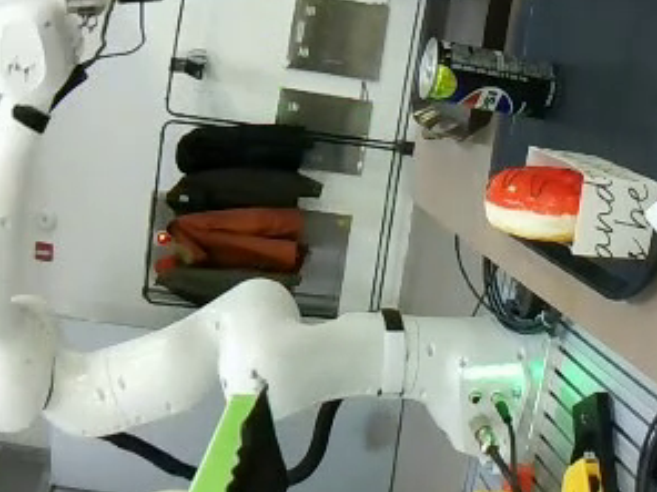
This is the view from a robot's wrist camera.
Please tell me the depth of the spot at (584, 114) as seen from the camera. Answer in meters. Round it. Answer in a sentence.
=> The z-distance from the camera to the spot at (584, 114) is 0.61 m.
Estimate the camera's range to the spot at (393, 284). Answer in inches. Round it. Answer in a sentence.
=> Relative to the camera, the spot at (393, 284) sits at a depth of 193 in.
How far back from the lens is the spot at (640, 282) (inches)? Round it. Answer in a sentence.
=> The depth of the spot at (640, 282) is 19 in.
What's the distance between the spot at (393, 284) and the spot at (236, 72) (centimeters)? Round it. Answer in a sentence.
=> The estimated distance from the spot at (236, 72) to the spot at (393, 284) is 160 cm.
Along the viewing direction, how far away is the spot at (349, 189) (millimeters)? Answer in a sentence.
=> The spot at (349, 189) appears at a camera distance of 4683 mm.
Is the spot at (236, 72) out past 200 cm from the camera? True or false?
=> true
